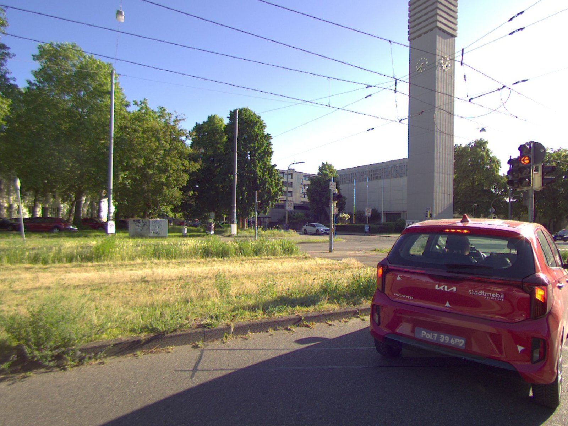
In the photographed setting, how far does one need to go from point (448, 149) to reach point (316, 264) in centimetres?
5207

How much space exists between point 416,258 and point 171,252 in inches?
400

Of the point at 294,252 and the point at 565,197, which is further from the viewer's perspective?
the point at 565,197

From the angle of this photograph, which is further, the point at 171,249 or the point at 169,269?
the point at 171,249

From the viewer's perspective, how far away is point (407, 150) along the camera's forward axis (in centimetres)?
5644

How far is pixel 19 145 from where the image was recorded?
3095 cm

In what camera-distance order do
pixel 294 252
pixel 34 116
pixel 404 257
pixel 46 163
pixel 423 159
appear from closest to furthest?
1. pixel 404 257
2. pixel 294 252
3. pixel 34 116
4. pixel 46 163
5. pixel 423 159

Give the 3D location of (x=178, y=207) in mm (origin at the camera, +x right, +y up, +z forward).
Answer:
(-14583, 748, 49020)

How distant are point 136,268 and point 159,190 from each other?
2283 centimetres

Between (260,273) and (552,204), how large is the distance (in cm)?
7002

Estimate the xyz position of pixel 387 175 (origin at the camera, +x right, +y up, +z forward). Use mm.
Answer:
(23407, 8112, 78052)

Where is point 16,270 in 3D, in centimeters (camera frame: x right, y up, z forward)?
(-614, -128, 829)

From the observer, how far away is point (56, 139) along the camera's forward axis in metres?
34.2

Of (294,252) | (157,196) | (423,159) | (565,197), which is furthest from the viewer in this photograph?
(565,197)

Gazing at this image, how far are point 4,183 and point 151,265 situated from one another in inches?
2339

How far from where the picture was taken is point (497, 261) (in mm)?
2854

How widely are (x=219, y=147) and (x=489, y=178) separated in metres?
47.1

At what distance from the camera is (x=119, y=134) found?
36.3 metres

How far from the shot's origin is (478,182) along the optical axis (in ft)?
206

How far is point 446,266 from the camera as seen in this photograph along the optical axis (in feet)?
9.74

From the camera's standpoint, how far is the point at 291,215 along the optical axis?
73.5 metres

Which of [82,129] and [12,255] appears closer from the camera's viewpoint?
[12,255]

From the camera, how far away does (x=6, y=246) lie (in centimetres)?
1011
